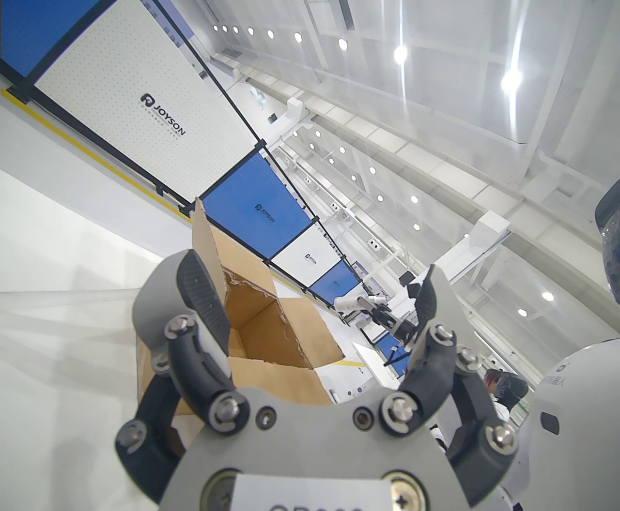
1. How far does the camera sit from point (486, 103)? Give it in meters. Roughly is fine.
3.9 meters
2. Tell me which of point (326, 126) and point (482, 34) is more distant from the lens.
point (326, 126)
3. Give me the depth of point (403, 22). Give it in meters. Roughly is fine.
3.9 meters
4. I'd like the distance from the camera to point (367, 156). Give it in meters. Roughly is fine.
6.7 meters
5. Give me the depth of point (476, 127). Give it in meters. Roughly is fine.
4.4 meters
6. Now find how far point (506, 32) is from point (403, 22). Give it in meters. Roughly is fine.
1.8 meters
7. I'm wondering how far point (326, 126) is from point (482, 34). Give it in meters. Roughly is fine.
4.9 meters
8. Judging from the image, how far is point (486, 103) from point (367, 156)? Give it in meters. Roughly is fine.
3.1 meters
